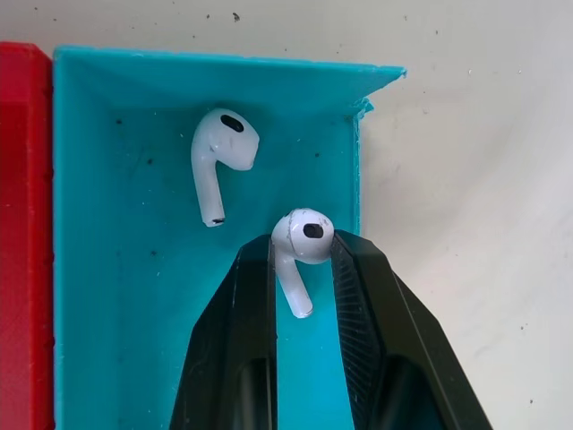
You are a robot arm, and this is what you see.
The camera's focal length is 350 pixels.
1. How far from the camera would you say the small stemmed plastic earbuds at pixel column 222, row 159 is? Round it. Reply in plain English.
The small stemmed plastic earbuds at pixel column 222, row 159 lies at roughly 10cm from the camera.
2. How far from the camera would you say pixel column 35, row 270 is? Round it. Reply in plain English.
Pixel column 35, row 270 lies at roughly 8cm from the camera.
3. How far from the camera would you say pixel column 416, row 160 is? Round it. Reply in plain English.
Pixel column 416, row 160 lies at roughly 14cm from the camera.
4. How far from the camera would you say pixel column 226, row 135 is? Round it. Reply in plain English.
Pixel column 226, row 135 lies at roughly 10cm from the camera.
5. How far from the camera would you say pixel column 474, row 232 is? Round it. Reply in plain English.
Pixel column 474, row 232 lies at roughly 15cm from the camera.
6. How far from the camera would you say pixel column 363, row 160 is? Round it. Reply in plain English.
Pixel column 363, row 160 lies at roughly 13cm from the camera.
